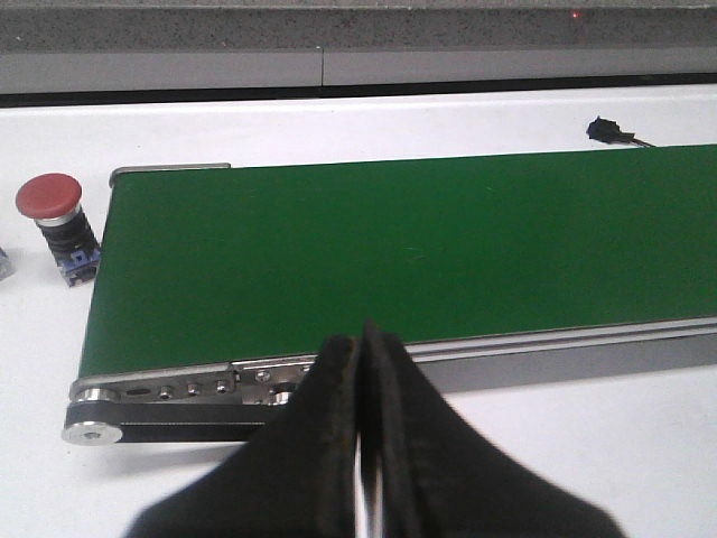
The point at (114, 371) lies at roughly 284 mm from the camera.
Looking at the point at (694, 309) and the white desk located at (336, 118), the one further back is the white desk located at (336, 118).
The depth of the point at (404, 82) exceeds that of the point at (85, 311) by 181 mm.
